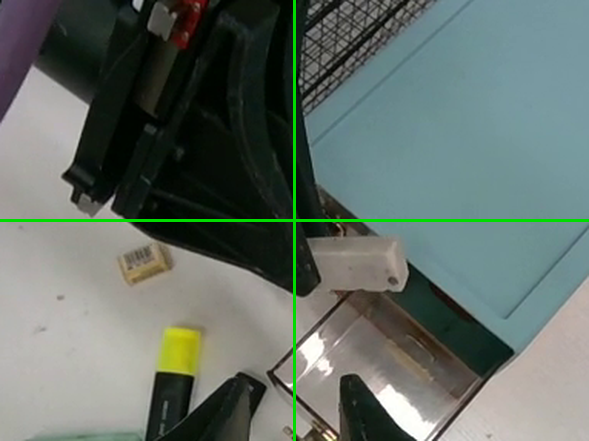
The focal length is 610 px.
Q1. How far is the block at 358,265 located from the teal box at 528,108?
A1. 0.153 m

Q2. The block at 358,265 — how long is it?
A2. 0.037 m

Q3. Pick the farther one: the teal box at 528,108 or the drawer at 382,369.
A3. the drawer

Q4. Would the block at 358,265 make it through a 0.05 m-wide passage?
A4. yep

